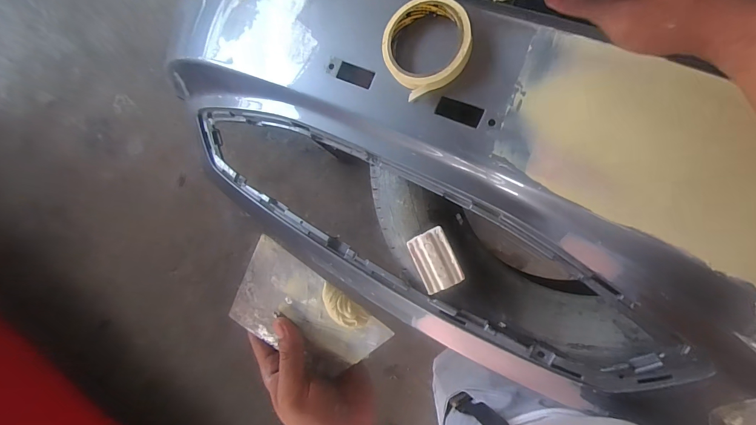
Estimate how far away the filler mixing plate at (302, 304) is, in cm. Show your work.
Edge pixels: (257, 241), (387, 341)
Actual size ≈ 12.9 cm
Size in the image = √((387 − 257)² + (341 − 241)²) = 164 px
Focal length ≈ 370 px
Depth = focal length × actual size / size in the image = 370 × 12.9 / 164 = 29.1 cm
